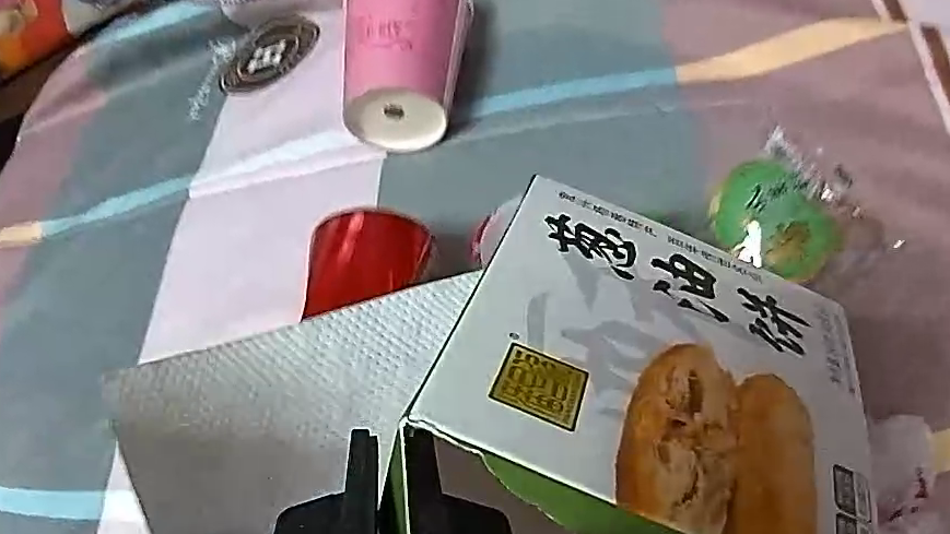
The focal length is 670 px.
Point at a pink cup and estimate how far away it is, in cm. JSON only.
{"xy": [408, 11], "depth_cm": 31.9}
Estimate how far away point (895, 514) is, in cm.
15.8
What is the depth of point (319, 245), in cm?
26.1
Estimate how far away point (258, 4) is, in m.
0.444
